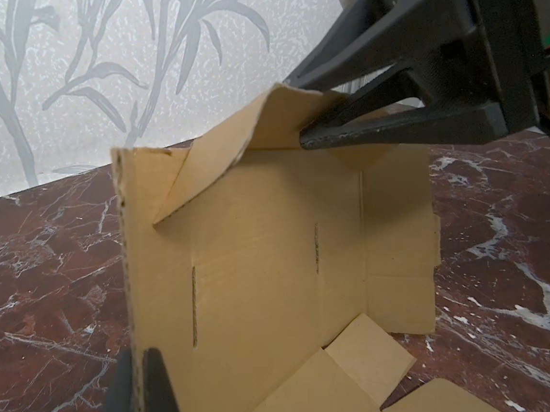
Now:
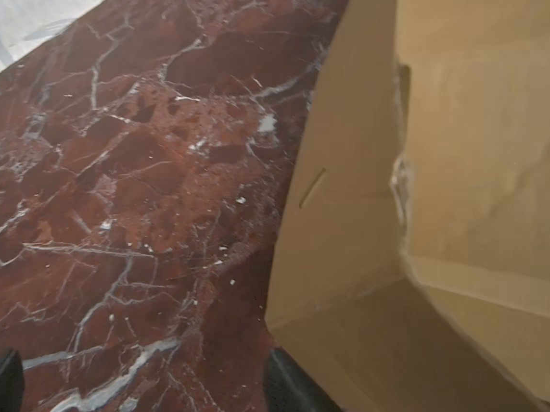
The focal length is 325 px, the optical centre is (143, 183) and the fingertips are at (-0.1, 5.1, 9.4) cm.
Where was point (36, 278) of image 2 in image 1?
[9, 367]
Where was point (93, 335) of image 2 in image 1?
out of view
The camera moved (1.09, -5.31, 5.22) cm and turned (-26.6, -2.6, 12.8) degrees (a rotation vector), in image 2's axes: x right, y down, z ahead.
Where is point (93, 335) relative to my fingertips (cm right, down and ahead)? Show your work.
Same point in image 1: out of view, so can't triangulate
Depth by eye ≈ 25.7 cm
Right of the camera ≈ -3.9 cm
Down from the camera ≈ 11.3 cm
Offset = (right, down, depth) - fingertips = (-3.9, 11.3, 25.7) - (-0.1, 5.1, 9.4) = (-3.8, 6.2, 16.3) cm
Between the fingers? no
